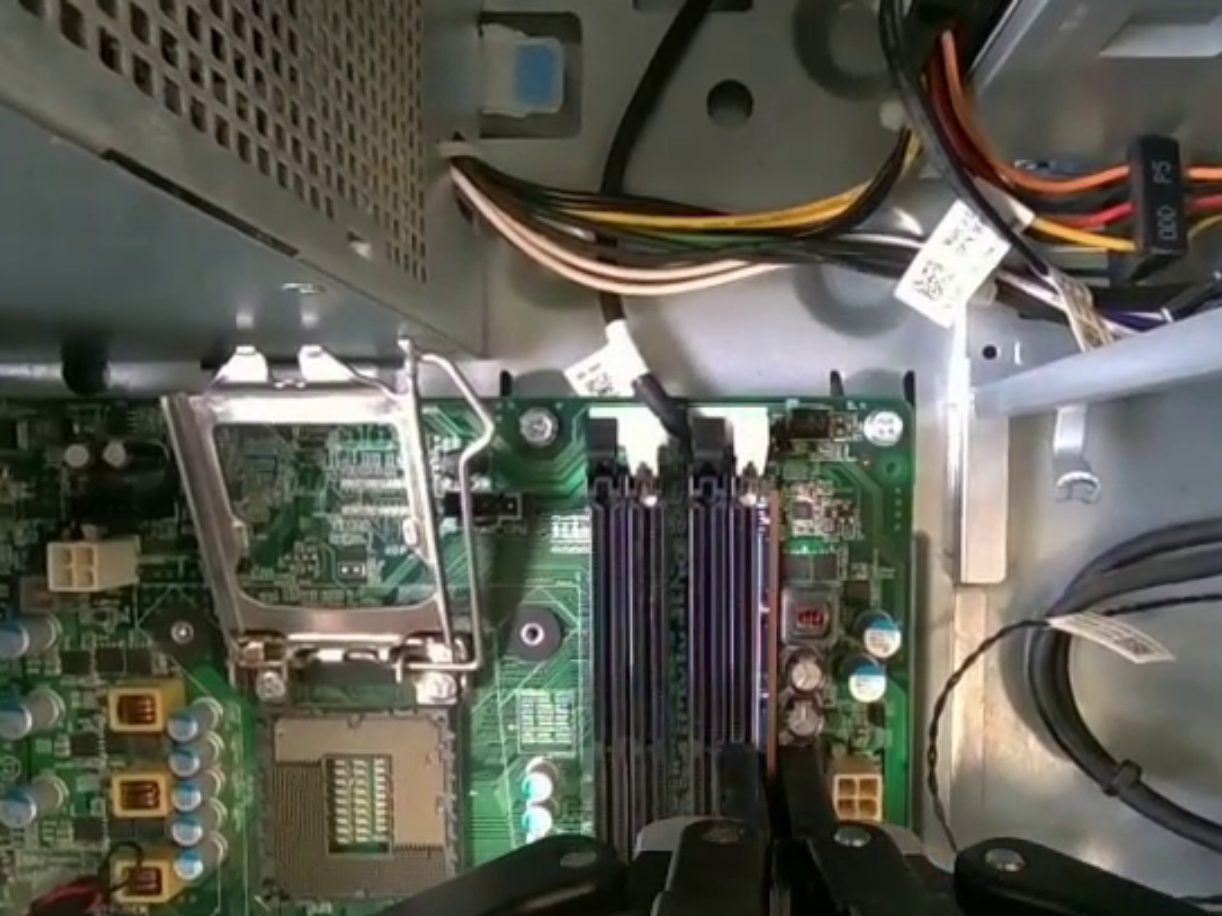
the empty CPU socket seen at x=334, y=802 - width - 4 centimeters
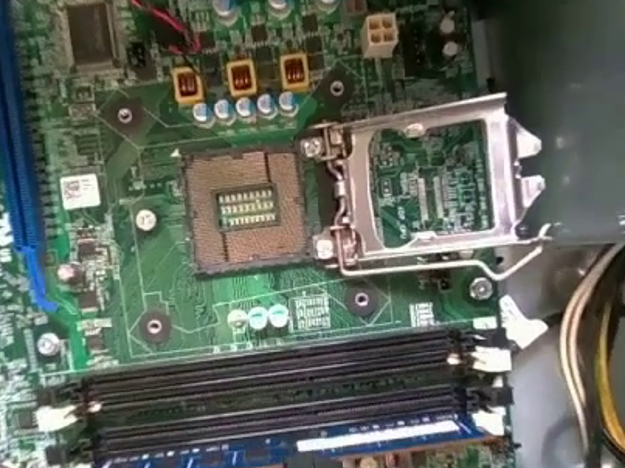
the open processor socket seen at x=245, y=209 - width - 4 centimeters
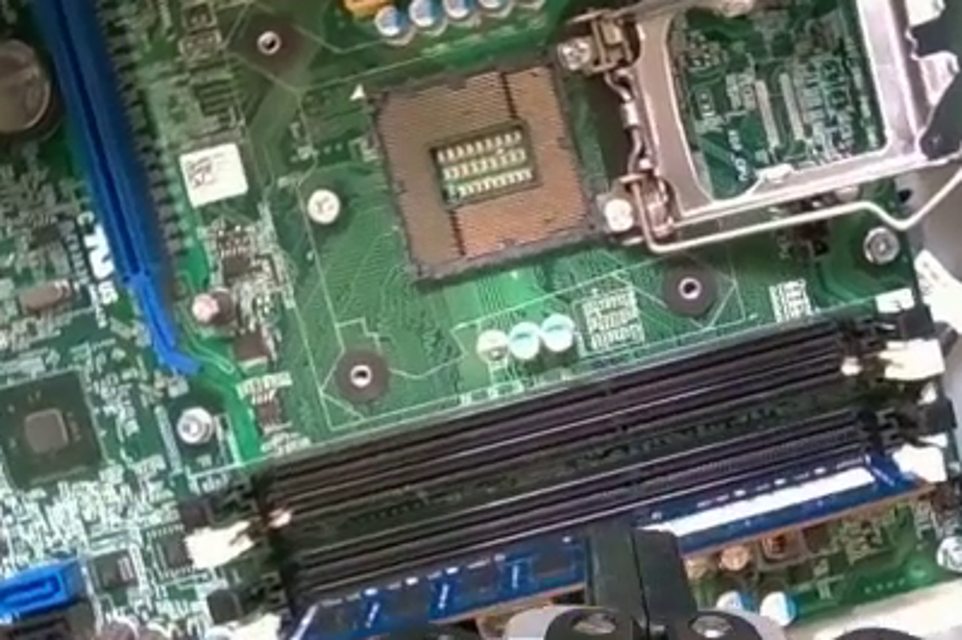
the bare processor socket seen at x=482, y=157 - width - 4 centimeters
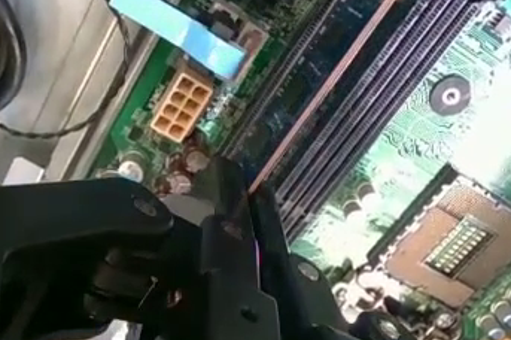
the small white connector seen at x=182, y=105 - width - 1 centimeter
